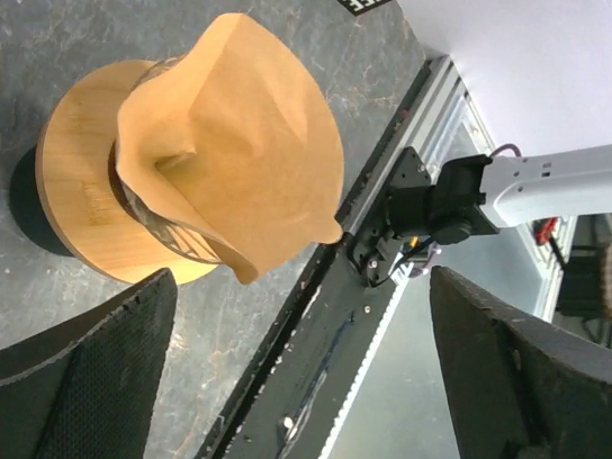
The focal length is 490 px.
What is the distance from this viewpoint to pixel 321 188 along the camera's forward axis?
0.240 meters

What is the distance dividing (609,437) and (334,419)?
51.3 centimetres

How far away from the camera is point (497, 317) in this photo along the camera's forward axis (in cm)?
10.0

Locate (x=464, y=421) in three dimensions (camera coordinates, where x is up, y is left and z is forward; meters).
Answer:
(-0.046, -0.038, 0.116)

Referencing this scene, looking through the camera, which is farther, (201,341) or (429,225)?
(429,225)

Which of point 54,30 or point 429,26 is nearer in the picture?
point 54,30

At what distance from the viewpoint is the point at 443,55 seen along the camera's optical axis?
766 mm

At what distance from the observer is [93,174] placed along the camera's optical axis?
23.2cm

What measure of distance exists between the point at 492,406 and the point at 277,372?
1.353 feet

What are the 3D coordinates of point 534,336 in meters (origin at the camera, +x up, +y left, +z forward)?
(-0.020, -0.042, 0.090)

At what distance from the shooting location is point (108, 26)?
1.263 ft

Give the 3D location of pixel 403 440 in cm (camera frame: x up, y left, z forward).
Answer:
(-27.1, -12.5, 63.0)

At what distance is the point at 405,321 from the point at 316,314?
16.8cm

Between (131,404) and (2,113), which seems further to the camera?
(2,113)

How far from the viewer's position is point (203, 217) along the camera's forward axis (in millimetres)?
231

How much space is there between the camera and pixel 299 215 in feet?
0.765

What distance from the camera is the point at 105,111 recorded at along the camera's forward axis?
0.236 m

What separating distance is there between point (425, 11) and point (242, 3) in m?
0.347

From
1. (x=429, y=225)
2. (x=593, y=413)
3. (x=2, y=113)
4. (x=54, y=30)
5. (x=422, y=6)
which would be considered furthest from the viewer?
(x=422, y=6)

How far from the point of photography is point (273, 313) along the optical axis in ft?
1.617

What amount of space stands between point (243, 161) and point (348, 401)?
1.282ft

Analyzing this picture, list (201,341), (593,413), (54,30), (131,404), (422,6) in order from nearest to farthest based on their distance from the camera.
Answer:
(593,413)
(131,404)
(54,30)
(201,341)
(422,6)

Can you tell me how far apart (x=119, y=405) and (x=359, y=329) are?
1.615ft
